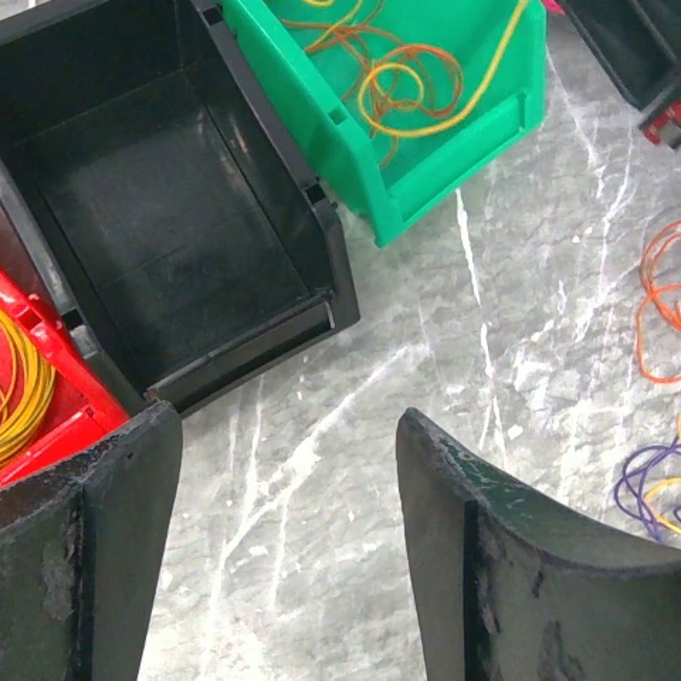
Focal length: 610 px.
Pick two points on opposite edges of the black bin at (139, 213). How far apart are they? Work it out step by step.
Actual size ≈ 11.6 cm
Opposite edges: (28, 250), (274, 111)
Apparent size = √((274 − 28)² + (250 − 111)²) = 283 px
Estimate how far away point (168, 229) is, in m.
0.33
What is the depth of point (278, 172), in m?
0.28
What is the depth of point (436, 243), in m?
0.35
